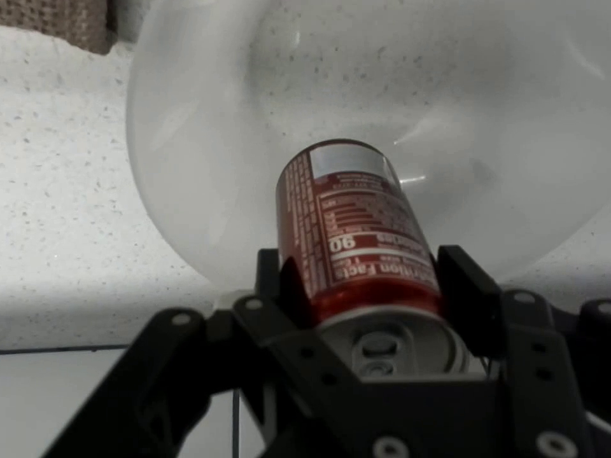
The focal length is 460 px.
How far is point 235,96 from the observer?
0.248 m

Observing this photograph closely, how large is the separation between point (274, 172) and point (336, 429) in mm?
214

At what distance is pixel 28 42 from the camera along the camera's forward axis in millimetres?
220

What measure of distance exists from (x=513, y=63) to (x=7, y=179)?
0.967 feet

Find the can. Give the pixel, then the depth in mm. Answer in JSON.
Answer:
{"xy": [359, 216], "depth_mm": 154}

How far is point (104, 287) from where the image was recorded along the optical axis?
0.338m

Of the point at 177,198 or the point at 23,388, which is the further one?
the point at 23,388

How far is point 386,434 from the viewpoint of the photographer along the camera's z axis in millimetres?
72

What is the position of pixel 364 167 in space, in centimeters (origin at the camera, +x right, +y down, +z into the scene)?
(2.2, -2.3, 17.8)

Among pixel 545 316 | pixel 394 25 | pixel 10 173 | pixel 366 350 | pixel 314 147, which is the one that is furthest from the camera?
pixel 10 173

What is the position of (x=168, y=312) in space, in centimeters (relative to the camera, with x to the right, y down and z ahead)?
(-3.6, 2.2, 11.8)

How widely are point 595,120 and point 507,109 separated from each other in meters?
0.064

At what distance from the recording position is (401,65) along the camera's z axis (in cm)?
25.0

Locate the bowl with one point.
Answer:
(191, 172)

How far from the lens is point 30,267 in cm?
31.7

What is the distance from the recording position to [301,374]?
0.286 feet

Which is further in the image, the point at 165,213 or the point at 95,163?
the point at 95,163

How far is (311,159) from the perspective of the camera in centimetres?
18.6
